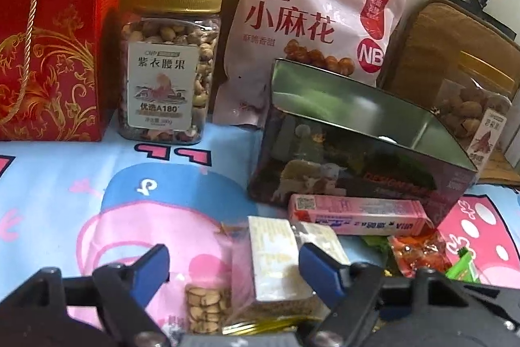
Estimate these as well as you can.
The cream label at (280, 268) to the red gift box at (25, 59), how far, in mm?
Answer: 250 millimetres
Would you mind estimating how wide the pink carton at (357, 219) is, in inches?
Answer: 1.2 inches
